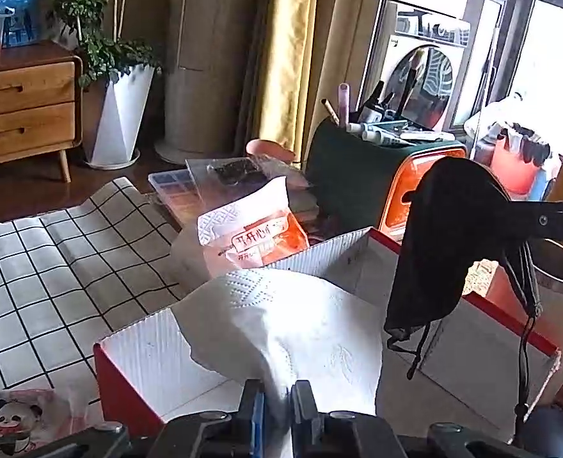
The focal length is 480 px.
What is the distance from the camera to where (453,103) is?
238.8 cm

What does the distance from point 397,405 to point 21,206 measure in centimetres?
147.0

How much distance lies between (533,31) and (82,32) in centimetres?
252.8

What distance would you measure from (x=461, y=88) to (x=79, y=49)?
1948 mm

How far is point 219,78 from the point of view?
5.710ft

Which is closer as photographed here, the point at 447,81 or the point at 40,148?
the point at 40,148

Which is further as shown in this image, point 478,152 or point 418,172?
point 478,152

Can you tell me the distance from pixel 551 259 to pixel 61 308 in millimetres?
495

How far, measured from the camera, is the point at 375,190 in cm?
56.4

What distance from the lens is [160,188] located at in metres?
0.589

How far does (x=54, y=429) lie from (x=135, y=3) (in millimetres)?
1709

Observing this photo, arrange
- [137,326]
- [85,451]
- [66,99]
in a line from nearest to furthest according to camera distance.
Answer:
[85,451], [137,326], [66,99]

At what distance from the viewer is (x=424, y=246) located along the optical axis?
9.62 inches

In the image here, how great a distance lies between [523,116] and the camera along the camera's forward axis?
264.2 centimetres

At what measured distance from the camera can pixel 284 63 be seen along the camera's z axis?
63.97 inches

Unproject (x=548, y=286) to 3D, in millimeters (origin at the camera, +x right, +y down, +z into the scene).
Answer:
(239, 46, 379)

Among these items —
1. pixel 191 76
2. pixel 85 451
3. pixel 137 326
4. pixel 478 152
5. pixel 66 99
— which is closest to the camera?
pixel 85 451

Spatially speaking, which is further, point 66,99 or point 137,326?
point 66,99

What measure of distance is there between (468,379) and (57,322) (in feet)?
1.267

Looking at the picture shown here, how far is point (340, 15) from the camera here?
5.319 feet

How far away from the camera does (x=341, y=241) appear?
42.3 centimetres

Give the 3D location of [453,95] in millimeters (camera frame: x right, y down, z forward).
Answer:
(890, -711, 2327)

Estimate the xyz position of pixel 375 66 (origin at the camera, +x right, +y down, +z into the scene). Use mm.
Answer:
(372, -648, 1809)
